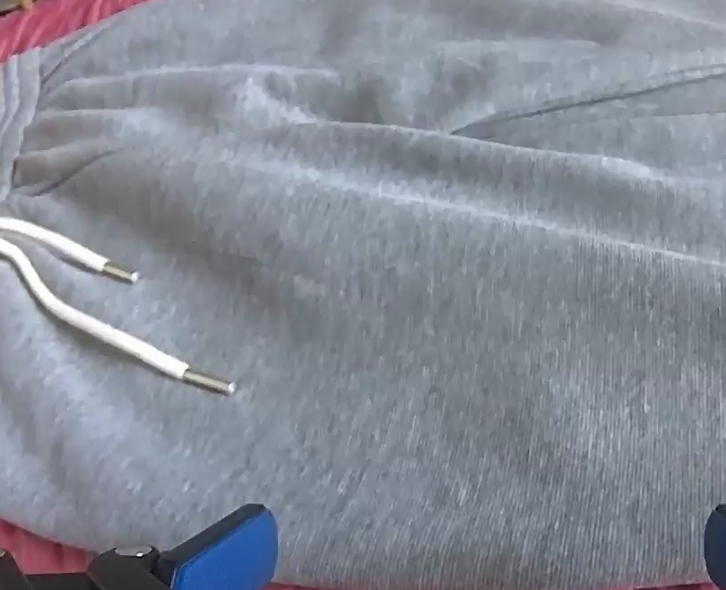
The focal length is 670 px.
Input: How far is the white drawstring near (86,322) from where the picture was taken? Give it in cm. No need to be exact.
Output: 30 cm
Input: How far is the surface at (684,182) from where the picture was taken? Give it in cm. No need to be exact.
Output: 26 cm
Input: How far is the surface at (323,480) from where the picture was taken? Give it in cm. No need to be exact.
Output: 23 cm
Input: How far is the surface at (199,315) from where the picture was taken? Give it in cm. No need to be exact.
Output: 29 cm
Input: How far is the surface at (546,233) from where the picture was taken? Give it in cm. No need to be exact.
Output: 25 cm
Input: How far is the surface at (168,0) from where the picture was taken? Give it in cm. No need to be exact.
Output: 51 cm
